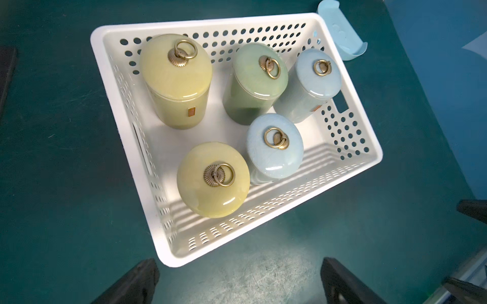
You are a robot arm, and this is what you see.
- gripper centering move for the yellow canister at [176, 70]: Left 2.7 in, up 3.6 in.
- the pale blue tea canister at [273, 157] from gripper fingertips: 4.9 in.
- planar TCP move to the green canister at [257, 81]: Right 0.9 in, up 3.1 in.
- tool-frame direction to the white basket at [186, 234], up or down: Down.
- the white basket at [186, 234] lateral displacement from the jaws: Left 2.9 in.
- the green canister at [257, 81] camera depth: 8.5 in.
